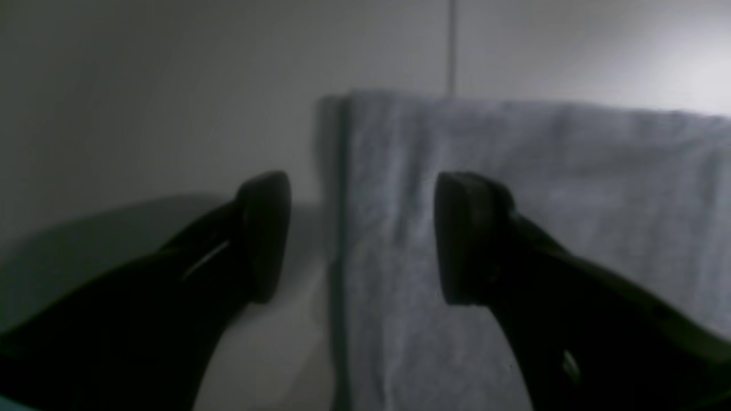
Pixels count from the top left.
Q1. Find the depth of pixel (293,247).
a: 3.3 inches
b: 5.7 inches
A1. b

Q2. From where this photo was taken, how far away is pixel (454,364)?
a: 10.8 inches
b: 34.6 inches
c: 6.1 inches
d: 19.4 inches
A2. c

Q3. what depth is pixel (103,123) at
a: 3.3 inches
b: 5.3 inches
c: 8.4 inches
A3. b

